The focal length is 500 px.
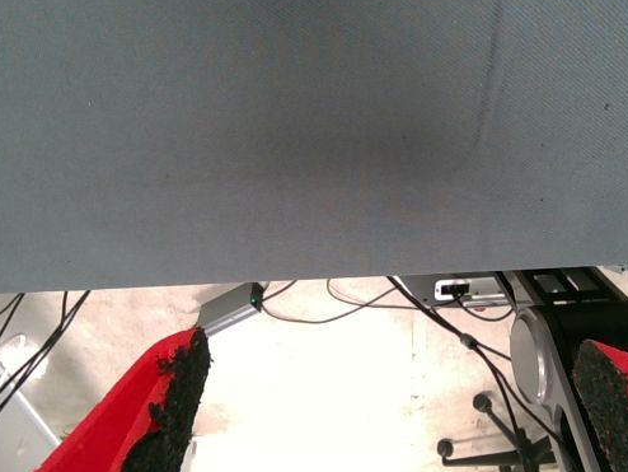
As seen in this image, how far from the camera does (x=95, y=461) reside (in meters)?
0.07

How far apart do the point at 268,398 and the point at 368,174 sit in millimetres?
1741

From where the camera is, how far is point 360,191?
20.5 cm

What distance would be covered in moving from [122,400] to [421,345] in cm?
162.5

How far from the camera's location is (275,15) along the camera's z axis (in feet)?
0.54

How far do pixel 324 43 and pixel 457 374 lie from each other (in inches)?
67.73

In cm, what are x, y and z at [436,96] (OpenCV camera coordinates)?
(4.5, -5.2, 17.9)

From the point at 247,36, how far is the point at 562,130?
12.3 centimetres

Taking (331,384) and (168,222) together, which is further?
(331,384)

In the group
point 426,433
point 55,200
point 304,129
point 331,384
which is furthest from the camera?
point 426,433

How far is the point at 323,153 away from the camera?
0.20 metres

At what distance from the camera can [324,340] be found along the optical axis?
5.256 feet

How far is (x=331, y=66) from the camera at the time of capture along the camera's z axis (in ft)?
0.57

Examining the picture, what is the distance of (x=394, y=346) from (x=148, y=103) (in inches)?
60.33

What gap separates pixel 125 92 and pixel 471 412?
1.95 metres

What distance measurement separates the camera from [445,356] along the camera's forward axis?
165.5cm

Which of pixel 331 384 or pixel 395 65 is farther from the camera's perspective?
pixel 331 384

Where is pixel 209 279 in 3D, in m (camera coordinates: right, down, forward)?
(-0.049, 0.020, 0.238)

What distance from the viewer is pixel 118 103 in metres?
0.18

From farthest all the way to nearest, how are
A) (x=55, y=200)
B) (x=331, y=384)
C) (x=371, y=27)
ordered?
1. (x=331, y=384)
2. (x=55, y=200)
3. (x=371, y=27)

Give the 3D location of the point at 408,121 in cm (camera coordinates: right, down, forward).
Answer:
(3.6, -4.3, 18.6)

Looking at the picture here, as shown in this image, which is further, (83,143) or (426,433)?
(426,433)

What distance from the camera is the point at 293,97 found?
0.18 m
